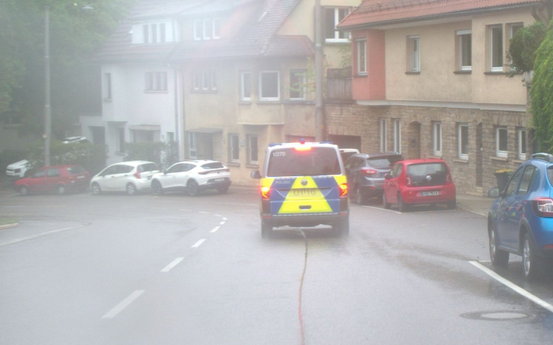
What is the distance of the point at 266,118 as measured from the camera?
5857 cm

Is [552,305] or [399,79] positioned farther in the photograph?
[399,79]

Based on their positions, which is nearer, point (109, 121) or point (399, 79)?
point (399, 79)

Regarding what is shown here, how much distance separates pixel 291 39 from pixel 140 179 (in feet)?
31.7

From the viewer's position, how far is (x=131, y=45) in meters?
70.7

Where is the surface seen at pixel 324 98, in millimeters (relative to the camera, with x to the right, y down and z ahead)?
(2076, -3210, 57530)

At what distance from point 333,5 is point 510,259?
4133cm

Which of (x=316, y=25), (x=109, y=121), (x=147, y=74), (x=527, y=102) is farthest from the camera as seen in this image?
(x=109, y=121)

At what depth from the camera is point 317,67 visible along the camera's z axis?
58.6 m

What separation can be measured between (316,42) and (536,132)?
23.8 metres

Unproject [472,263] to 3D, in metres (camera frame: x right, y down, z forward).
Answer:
(2.91, 1.34, 19.78)

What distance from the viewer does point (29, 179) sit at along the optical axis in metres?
65.9

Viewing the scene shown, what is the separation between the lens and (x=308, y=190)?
26562 millimetres

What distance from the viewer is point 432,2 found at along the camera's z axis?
46.0 metres

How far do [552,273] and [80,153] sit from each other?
175 feet

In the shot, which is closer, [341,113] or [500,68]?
[500,68]

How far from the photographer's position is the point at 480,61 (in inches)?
1761

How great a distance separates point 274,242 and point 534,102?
14380 mm

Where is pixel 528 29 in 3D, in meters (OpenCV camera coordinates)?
(7.33, -4.15, 38.79)

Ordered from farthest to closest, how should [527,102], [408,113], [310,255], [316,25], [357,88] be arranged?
[316,25], [357,88], [408,113], [527,102], [310,255]

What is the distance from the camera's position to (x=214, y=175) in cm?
5691

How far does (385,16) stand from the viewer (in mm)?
49890

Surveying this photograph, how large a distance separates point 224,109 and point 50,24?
18.3 meters
